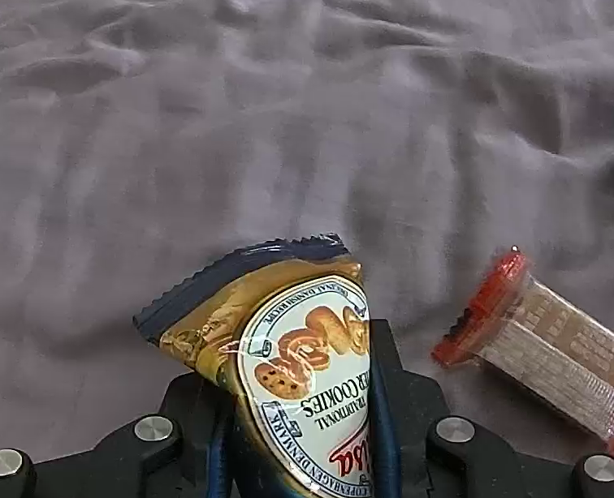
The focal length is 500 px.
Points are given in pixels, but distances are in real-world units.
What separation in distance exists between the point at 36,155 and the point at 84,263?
56mm

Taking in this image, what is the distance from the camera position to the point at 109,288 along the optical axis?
13.6 centimetres

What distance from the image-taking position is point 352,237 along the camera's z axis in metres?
0.135

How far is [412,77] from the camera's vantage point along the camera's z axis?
0.510 ft

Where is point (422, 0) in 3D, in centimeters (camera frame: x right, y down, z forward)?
(4.7, -9.8, 17.8)

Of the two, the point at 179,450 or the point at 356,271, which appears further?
the point at 356,271

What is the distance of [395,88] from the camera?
0.507 feet

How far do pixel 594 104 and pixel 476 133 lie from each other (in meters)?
0.046

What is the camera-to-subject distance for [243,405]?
8.3 cm

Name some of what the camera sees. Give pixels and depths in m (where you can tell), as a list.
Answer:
- red-ended clear wafer packet [556,366]
- purple bedspread [297,25]: 0.177 m

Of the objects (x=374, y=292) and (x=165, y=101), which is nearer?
(x=374, y=292)

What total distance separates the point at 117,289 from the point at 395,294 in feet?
0.253

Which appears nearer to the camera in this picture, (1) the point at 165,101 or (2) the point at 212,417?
(2) the point at 212,417

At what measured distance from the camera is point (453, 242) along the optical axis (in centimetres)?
13.1

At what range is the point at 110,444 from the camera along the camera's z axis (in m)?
0.076

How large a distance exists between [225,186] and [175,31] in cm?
8.4

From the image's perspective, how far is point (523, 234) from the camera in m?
0.129

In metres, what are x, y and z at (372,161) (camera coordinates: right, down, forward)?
(0.019, -0.025, 0.144)
